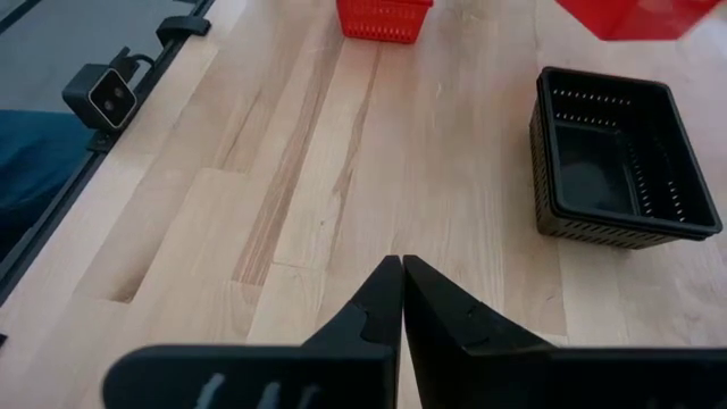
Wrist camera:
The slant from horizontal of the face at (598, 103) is 81°.
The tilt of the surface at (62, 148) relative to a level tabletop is 11°.
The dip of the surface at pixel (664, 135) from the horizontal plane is 83°.
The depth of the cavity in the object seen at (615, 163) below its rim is 0.06 m.
